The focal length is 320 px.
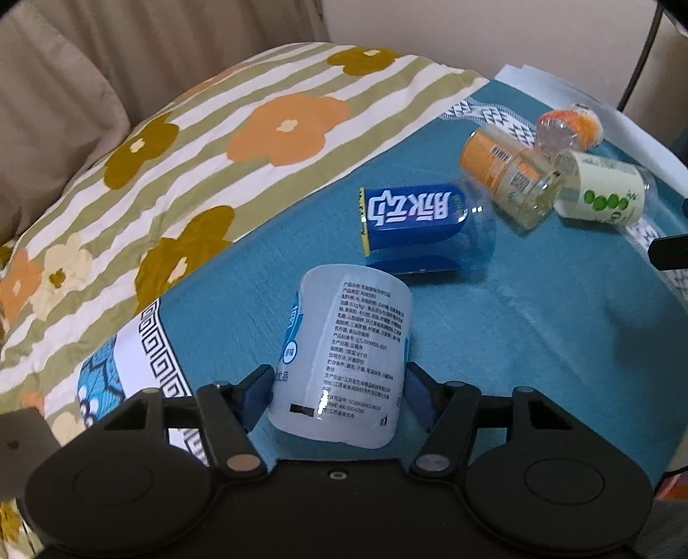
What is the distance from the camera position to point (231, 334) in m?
0.236

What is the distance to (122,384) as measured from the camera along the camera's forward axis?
0.229m

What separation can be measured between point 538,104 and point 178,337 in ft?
1.694

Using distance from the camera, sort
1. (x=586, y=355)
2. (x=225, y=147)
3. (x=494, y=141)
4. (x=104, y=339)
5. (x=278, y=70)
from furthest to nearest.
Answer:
(x=278, y=70) → (x=225, y=147) → (x=104, y=339) → (x=494, y=141) → (x=586, y=355)

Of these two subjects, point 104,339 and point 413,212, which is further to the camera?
point 104,339

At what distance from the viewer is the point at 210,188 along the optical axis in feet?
1.947

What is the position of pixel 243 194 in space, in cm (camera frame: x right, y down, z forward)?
(-18.0, -19.8, 57.2)

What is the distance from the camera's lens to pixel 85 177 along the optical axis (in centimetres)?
71.6

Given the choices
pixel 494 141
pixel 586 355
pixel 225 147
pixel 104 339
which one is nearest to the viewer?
pixel 586 355

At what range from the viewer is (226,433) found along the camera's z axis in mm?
73

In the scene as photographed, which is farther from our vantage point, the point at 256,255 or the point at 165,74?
the point at 165,74

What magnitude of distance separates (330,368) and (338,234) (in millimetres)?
161

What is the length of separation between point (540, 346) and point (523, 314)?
0.027 meters

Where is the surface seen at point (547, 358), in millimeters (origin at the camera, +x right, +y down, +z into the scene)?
(149, 43, 190)

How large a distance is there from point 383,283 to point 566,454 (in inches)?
3.87

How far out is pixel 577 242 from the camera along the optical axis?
22.4 centimetres

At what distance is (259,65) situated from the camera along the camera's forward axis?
0.832 m

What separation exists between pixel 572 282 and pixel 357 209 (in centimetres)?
19.6

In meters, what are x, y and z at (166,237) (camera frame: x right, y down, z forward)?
(-0.340, -0.119, 0.563)

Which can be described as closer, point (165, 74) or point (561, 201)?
point (561, 201)

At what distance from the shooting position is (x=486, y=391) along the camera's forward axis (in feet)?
0.623

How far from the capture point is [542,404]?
8.2cm

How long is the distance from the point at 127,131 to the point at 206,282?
0.933m
